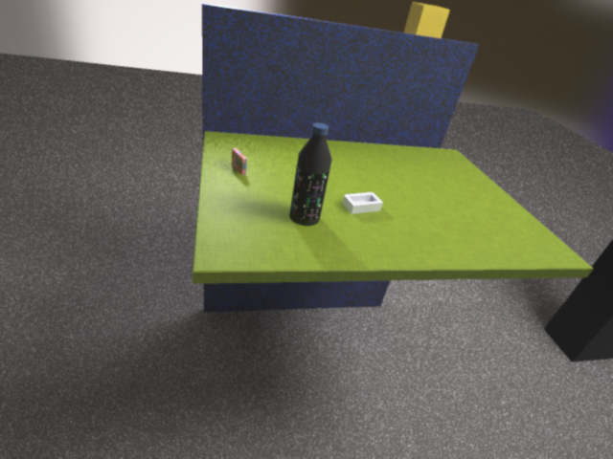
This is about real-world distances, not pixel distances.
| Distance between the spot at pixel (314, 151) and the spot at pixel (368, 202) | 22 cm |
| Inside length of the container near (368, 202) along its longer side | 6 cm |
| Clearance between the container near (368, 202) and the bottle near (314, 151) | 8 cm |
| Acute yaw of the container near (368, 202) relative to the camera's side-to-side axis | 23° |
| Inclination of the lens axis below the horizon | 35° |
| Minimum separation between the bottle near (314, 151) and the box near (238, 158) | 18 cm |
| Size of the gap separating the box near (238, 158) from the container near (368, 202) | 25 cm |
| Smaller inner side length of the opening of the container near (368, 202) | 3 cm |
